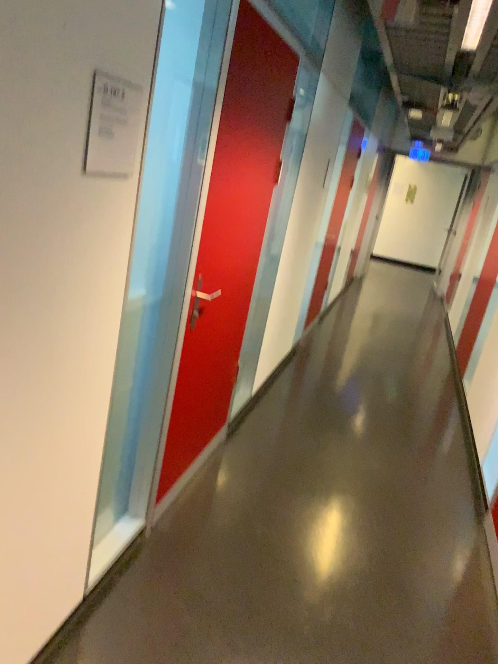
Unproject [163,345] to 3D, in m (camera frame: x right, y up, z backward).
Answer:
(-0.32, -0.08, -2.11)

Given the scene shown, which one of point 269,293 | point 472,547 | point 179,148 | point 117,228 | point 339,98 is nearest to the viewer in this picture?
point 117,228

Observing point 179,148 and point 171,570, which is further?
point 171,570

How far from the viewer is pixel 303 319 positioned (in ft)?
16.2

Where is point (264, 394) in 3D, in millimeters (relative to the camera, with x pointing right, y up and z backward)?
(121, -512, -4066)

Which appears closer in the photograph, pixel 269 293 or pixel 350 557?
pixel 350 557

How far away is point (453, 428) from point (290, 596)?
2318mm

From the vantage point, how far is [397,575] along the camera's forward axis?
7.96ft

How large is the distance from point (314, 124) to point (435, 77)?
0.87 metres

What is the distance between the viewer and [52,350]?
1.31m

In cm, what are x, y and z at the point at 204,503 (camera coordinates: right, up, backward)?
(-21, -86, -267)

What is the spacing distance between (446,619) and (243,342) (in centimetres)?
170

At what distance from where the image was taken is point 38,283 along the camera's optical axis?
119 centimetres

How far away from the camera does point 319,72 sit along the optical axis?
3510 millimetres

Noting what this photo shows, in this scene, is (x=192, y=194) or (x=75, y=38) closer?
(x=75, y=38)

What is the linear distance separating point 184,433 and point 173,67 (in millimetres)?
1535

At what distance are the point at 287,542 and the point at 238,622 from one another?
0.55m

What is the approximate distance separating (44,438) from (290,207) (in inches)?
94.2

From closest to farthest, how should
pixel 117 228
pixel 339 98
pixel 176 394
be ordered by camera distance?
1. pixel 117 228
2. pixel 176 394
3. pixel 339 98

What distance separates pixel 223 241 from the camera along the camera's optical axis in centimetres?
234

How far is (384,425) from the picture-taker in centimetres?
394

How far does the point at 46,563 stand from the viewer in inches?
62.0

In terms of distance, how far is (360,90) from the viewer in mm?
4344
